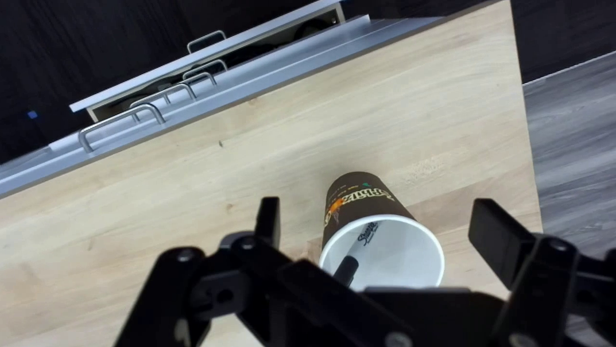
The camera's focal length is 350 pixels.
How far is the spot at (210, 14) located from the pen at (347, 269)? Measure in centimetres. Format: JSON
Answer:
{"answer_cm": 103.9}
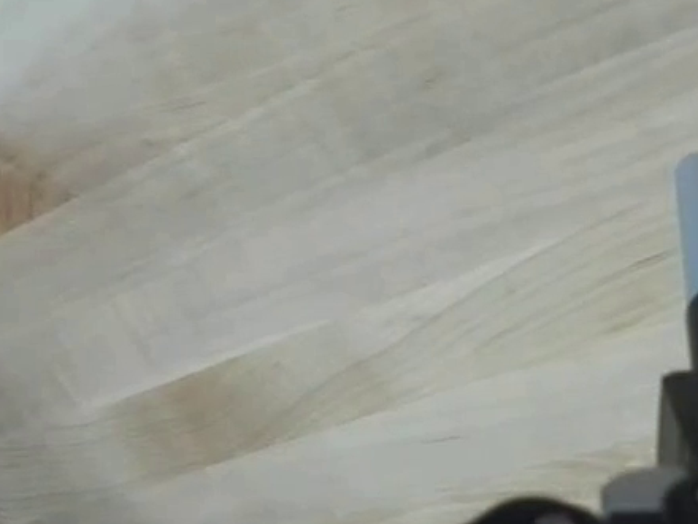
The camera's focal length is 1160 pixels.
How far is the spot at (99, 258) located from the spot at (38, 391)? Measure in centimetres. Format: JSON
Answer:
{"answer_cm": 8.8}
